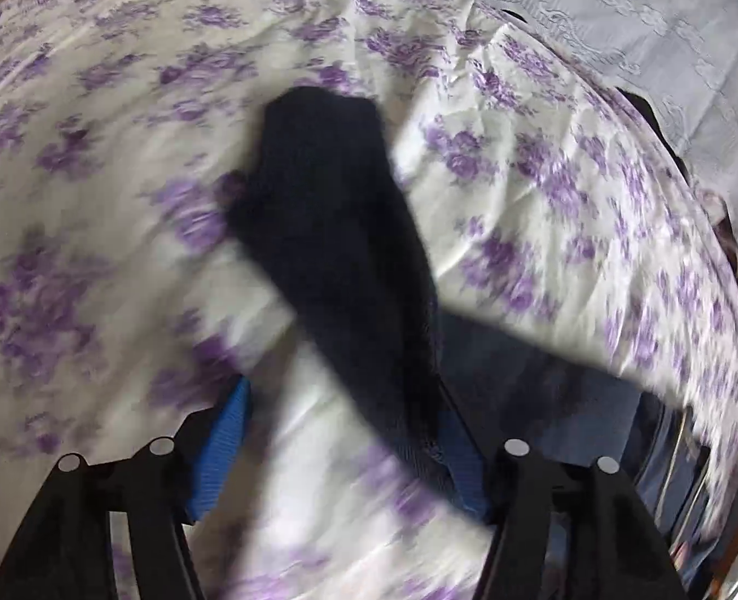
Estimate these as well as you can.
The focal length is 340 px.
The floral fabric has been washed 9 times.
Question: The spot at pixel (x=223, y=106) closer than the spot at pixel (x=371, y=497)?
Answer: No.

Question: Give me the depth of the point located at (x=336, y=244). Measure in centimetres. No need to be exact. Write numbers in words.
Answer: Thirteen centimetres.

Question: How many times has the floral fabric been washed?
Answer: 9 times

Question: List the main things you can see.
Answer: Dark folded cloth, floral fabric, pale patterned fabric, black and blue gripper fingers

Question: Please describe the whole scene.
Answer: A dark navy piece of cloth, folded at an angle, lies on a crumpled pale fabric printed with purple flowers. Two black gripper fingers with blue pads reach in from the bottom, with one close to the dark cloth. A paler patterned fabric shows in the top right corner, and the picture is slightly blurred.

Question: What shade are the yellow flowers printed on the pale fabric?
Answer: The flowers printed on the pale fabric are purple, not yellow.

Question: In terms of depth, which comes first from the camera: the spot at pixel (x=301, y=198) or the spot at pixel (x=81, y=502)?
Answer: The spot at pixel (x=81, y=502).

